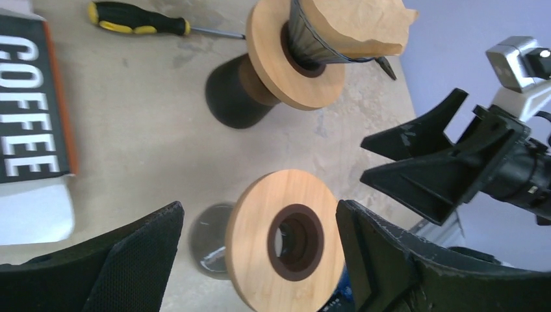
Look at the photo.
Input: How far does the hand need to go straight ahead to be even with the brown paper coffee filter, in m?
Output: Roughly 0.113 m.
Input: What is the lateral distance, with direction, from the gripper tips to the yellow-handled screwdriver, in m?
Output: Approximately 0.158 m to the left.
Input: How much approach distance remains between the fingertips and the yellow-handled screwdriver, in m?
Output: It's 0.218 m.
Input: Is the brown paper coffee filter left or right of the gripper, and by how much, in m?
Output: 0.065 m to the right to line up with the brown paper coffee filter.
